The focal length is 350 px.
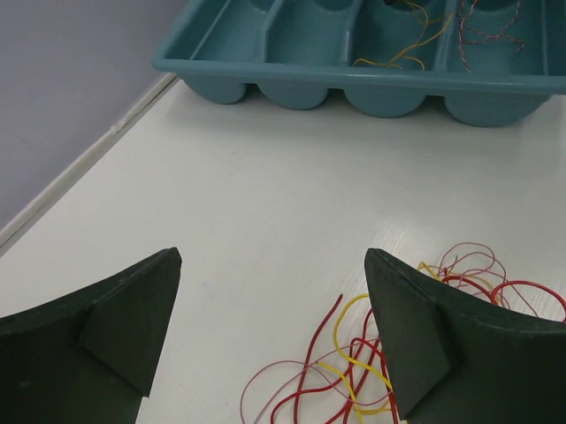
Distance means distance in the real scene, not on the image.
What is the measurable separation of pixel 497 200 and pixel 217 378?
34.6 centimetres

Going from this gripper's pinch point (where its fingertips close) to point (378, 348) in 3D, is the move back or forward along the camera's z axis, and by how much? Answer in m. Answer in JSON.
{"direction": "forward", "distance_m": 0.169}

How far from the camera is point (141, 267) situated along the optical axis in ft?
0.384

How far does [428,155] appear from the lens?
418mm

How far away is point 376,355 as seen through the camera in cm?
31.6

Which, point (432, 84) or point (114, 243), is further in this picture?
point (114, 243)

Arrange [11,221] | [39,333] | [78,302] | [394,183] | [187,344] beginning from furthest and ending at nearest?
1. [11,221]
2. [394,183]
3. [187,344]
4. [78,302]
5. [39,333]

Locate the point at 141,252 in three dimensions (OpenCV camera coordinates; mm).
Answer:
(-177, 44, 426)

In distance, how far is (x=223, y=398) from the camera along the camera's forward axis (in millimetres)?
324

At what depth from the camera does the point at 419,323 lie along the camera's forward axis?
91mm

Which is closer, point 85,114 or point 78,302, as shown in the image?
point 78,302

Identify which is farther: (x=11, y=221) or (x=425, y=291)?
(x=11, y=221)

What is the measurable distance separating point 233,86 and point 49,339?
17.91 inches

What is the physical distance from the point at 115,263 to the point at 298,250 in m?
0.229

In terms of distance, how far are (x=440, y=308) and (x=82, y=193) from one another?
0.534 m

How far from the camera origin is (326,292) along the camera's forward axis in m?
0.356

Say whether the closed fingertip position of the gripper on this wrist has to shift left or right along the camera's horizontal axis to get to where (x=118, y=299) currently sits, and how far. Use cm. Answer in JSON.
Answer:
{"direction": "left", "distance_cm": 4.1}

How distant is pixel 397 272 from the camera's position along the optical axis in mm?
111

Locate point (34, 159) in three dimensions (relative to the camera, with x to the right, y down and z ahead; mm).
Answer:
(-361, -83, 494)

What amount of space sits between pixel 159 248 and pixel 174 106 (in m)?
0.257

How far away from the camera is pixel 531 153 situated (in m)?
0.393

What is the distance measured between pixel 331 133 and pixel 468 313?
410mm

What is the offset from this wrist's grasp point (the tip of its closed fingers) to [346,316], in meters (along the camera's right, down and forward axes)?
(0.066, 0.082, 0.191)

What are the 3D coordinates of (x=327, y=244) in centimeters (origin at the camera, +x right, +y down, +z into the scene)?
(4.7, 3.0, 38.4)

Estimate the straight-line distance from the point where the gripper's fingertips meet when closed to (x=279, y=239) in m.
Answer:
0.249

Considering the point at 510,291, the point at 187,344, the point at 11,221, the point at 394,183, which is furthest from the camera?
the point at 11,221

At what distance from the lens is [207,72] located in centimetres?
43.9
